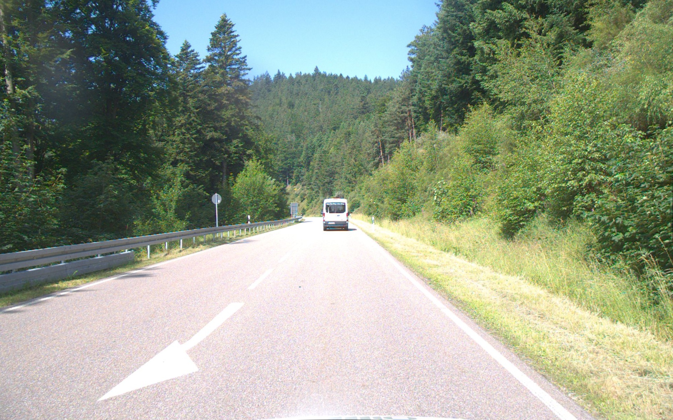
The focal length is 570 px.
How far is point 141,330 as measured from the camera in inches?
291

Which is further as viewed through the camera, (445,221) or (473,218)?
(445,221)

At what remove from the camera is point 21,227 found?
1667cm

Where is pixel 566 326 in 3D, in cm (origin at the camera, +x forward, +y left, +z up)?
(754, -299, -152)

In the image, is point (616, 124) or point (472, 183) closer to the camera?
point (616, 124)

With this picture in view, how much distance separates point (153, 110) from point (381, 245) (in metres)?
21.6

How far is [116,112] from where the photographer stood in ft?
137

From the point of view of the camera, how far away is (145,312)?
8738 mm

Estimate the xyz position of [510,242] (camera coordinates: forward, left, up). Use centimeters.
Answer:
(1887, -560, -113)

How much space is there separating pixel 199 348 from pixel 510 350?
11.5ft

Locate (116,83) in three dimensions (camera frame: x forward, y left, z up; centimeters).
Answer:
(3997, 1593, 830)

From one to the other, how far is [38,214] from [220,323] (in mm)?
11801

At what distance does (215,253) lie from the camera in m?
21.3

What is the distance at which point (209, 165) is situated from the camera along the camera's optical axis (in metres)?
76.6

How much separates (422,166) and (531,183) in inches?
1423

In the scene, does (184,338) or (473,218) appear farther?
(473,218)

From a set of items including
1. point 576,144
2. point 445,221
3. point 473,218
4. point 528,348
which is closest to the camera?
point 528,348

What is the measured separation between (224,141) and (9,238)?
214 ft

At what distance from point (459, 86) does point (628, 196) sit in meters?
49.2

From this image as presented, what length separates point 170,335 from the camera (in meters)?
7.01

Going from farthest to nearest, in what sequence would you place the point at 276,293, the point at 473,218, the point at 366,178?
the point at 366,178
the point at 473,218
the point at 276,293

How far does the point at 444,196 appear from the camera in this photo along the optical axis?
29.8 metres

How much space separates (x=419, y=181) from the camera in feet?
165
